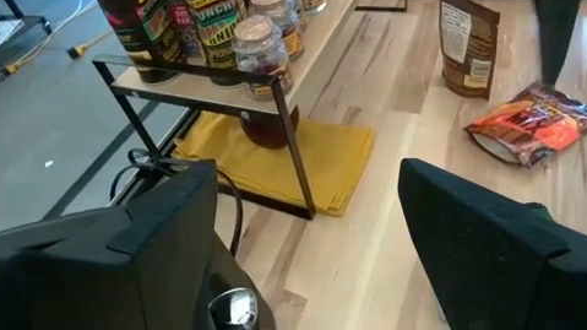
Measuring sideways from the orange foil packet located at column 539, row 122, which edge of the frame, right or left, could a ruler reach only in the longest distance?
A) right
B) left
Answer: B
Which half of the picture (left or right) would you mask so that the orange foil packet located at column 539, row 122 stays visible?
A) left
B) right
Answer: A
